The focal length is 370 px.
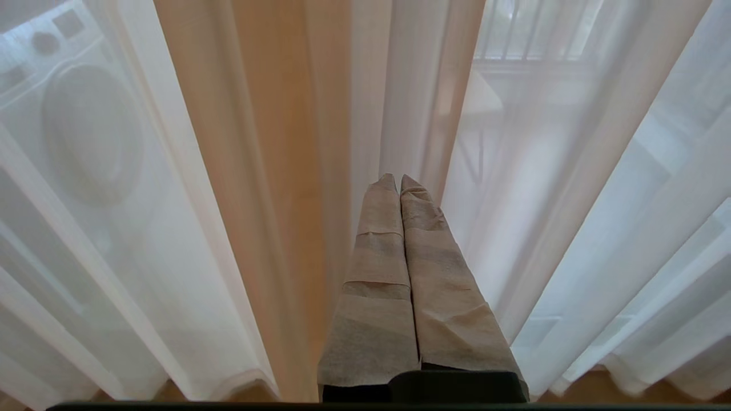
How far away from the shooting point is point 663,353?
1021 millimetres

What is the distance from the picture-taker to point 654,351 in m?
1.027

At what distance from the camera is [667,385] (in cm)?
114.0

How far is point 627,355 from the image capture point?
109.0cm

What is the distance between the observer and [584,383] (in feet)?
3.644
